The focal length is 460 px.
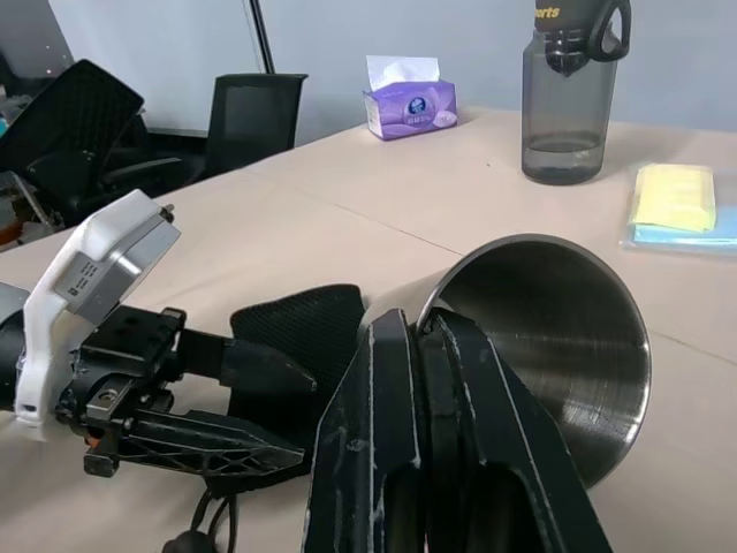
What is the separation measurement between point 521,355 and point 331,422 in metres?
0.10

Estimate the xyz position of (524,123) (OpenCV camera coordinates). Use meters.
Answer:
(0.164, -0.155, 0.459)

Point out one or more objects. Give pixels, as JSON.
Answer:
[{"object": "black chair", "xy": [248, 110]}]

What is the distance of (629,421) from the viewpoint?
113 millimetres

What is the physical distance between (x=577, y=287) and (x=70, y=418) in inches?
7.87

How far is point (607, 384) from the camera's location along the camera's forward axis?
12.2 centimetres

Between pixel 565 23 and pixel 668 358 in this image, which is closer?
pixel 668 358

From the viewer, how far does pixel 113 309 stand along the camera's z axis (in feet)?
0.67

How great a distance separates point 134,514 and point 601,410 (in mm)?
212

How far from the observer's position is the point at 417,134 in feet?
2.20

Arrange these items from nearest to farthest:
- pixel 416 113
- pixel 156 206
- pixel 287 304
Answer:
1. pixel 156 206
2. pixel 287 304
3. pixel 416 113

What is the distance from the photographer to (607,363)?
0.399ft

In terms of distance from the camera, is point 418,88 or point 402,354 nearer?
point 402,354

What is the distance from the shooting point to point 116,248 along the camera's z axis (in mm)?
176

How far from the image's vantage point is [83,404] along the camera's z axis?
0.609 feet

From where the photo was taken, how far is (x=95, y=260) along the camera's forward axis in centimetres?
17.3

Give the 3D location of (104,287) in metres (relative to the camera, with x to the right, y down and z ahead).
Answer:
(-0.103, 0.004, 0.180)

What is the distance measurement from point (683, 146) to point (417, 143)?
312 mm
